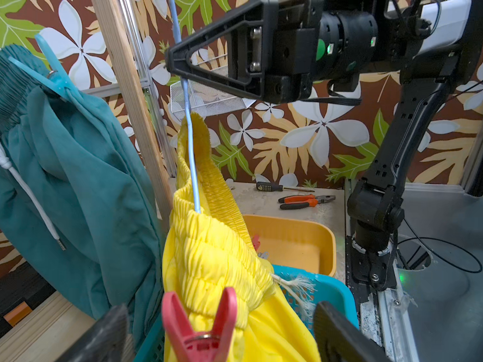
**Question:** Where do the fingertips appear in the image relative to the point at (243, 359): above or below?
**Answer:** The fingertips appear above the point at (243, 359) in the image.

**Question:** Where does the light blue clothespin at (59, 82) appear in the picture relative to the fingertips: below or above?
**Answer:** The light blue clothespin at (59, 82) appears above the fingertips in the picture.

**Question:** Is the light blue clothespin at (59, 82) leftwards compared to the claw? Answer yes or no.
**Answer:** Yes.

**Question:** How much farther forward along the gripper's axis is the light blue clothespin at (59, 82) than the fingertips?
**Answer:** 145 millimetres from the fingertips.

